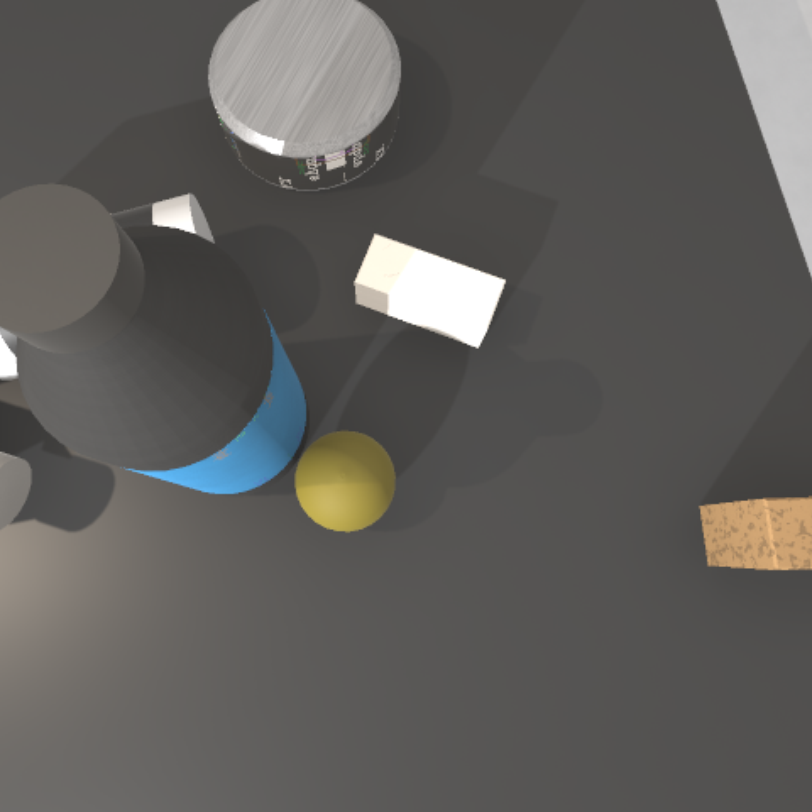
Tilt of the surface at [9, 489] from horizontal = 90°
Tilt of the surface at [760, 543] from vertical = 0°
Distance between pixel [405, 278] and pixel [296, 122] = 82 mm
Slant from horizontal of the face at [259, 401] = 90°
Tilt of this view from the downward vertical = 12°
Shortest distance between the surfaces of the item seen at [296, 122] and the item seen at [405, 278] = 39 mm
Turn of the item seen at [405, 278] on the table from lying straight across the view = 21°
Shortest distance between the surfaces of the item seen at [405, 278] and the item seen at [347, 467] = 58 mm
